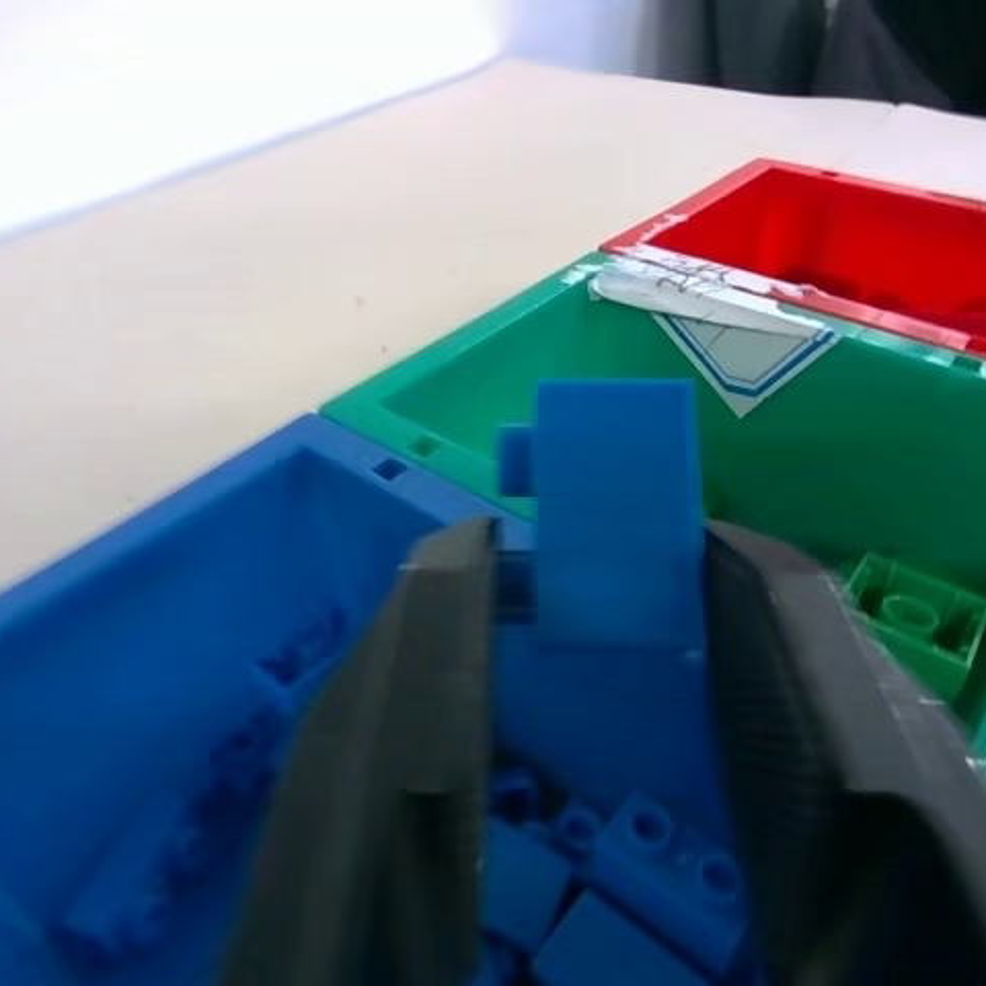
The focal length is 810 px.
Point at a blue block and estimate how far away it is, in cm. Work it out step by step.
Position in the image: (664, 871)
Endpoints: (647, 926), (710, 842)
Size in the image = √((710 - 647)² + (926 - 842)²) = 105 px
True size ≈ 1.9 cm
Depth = focal length × true size / size in the image = 810 × 1.9 / 105 = 14.7 cm
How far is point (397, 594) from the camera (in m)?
0.078
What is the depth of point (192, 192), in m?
0.557
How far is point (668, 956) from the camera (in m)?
0.144
